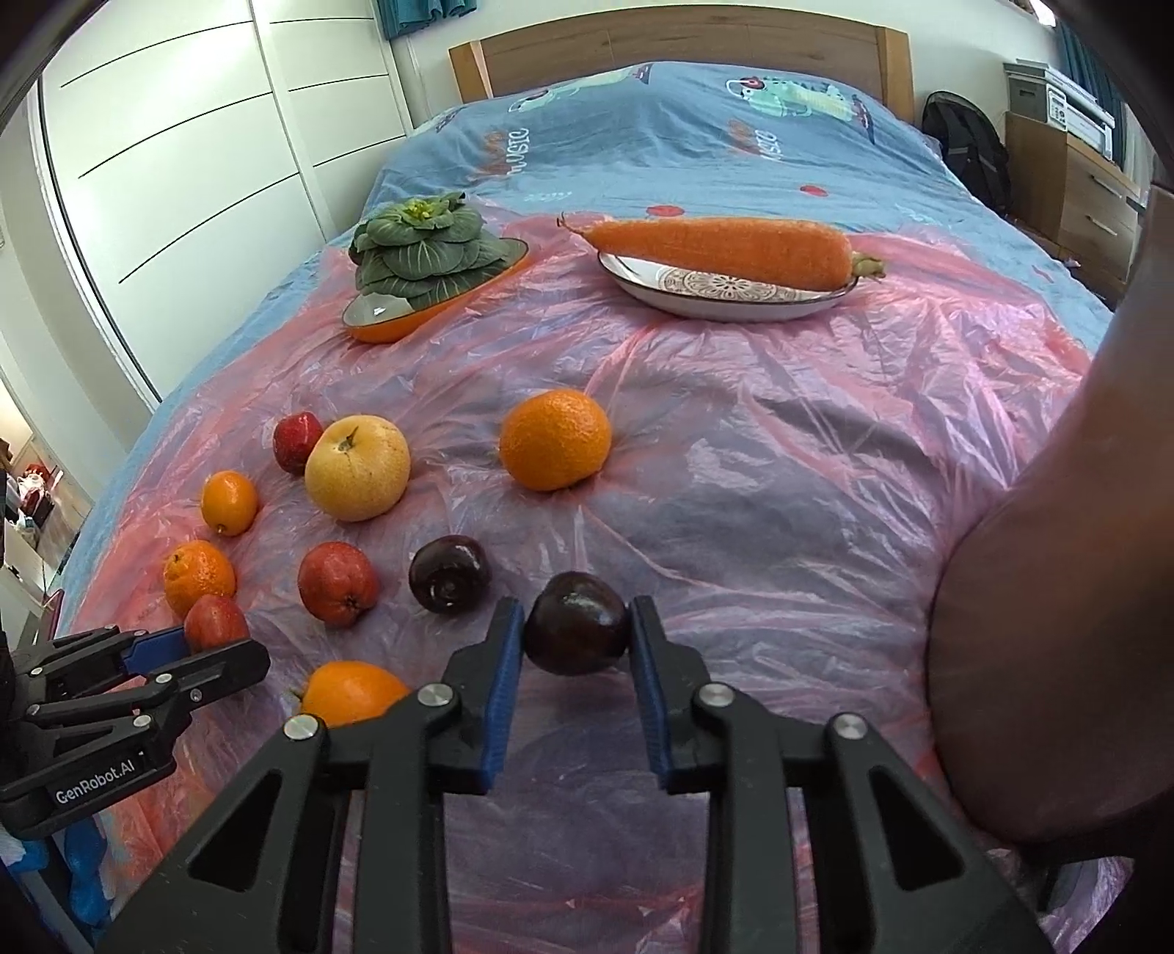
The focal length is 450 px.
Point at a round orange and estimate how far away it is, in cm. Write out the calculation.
Location: (556, 439)
Edge pixels: (504, 465), (605, 414)
Size in the image = √((605 - 504)² + (465 - 414)²) = 113 px
Actual size ≈ 4.5 cm
Distance from the camera = focal length · actual size / size in the image = 450 · 4.5 / 113 = 17.9 cm
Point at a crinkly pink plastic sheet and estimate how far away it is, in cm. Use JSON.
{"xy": [789, 485], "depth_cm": 14.9}
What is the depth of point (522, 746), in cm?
11.9
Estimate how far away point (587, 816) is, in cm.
10.2
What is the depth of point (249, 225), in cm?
77.0
